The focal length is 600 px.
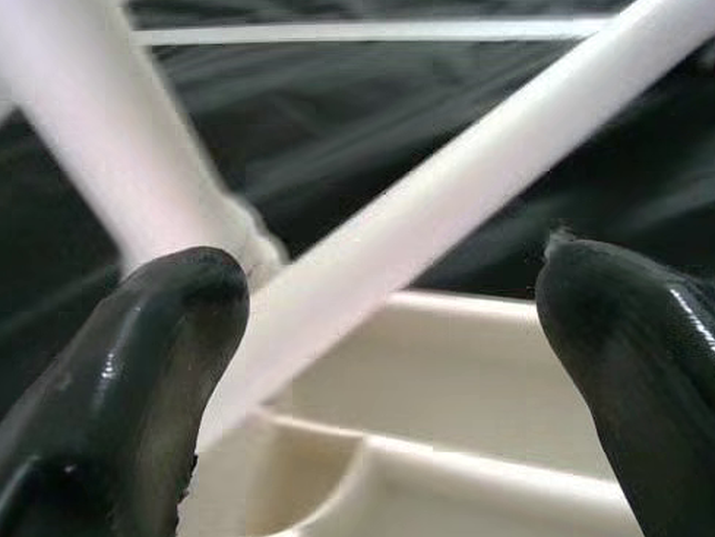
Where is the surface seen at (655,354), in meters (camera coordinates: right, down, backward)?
(0.034, 0.010, -0.070)

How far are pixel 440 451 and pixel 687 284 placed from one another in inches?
6.66

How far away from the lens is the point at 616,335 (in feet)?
0.259

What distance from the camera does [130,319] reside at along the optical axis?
70 mm

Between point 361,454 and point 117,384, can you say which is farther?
point 361,454

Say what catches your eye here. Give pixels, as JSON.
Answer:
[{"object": "slanted leg", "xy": [456, 199]}]

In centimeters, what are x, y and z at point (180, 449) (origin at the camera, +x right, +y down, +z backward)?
(-2.3, 2.3, -7.6)

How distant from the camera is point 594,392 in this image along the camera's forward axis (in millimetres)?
87

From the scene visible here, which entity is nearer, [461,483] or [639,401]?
[639,401]

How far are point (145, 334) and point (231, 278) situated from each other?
0.027 m

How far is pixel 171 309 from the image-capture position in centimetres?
7.4

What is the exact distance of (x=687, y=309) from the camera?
0.225 ft

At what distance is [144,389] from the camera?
0.064 metres

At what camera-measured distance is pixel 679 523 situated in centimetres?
7.0

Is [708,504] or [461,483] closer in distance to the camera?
[708,504]

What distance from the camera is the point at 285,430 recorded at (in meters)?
0.242

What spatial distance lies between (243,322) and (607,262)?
0.058 meters
